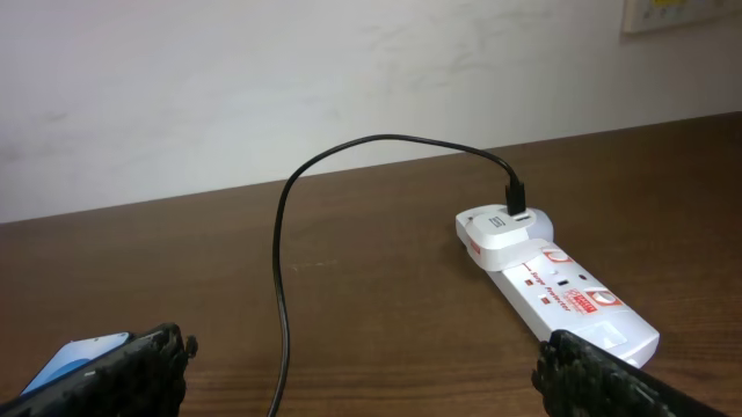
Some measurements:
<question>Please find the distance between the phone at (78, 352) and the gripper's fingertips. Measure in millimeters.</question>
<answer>386</answer>
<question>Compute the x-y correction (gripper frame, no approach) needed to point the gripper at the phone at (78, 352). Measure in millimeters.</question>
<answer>left: 273 / down: 198</answer>
